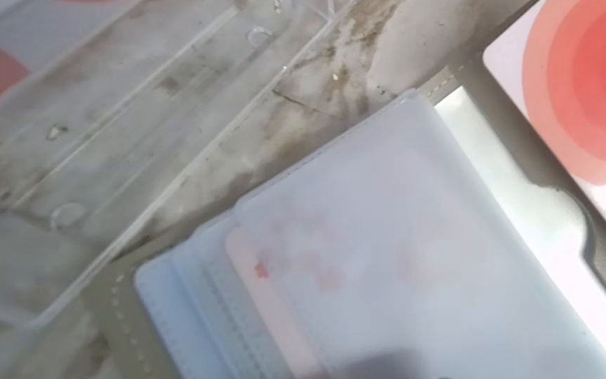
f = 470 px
Relative to the camera, the surface at (295, 261) sits at a depth of 109 mm.
The range offset of the surface at (509, 0) beyond the surface at (419, 227) is 42 mm.
From where the picture was taken, the plastic sleeves at (421, 255) is about 107 mm away.
The camera sees the surface at (544, 267) at a depth of 111 mm.
The surface at (74, 1) appears at a camera distance of 105 mm.
From the lens, the surface at (268, 265) is about 110 mm away.
